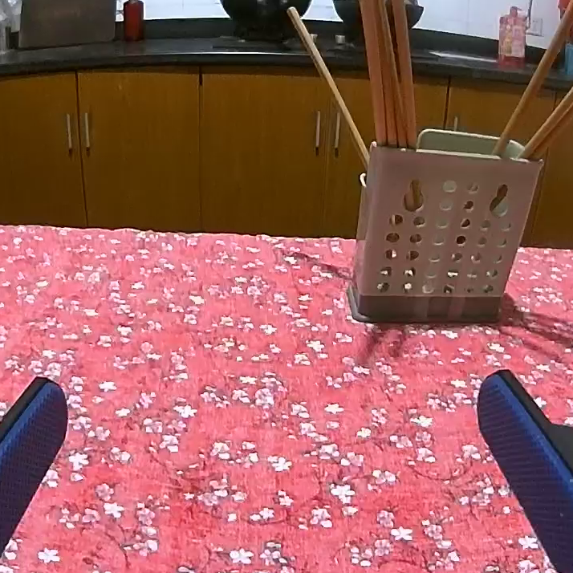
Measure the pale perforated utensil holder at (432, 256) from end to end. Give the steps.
Actual size ~ 15.6 cm
Edge pixels: (428, 322), (459, 132)
Size in the image = sqrt((459 - 428)**2 + (322 - 132)**2) = 193 px
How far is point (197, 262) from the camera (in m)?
0.464
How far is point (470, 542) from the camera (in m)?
0.199
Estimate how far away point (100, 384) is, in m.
0.301
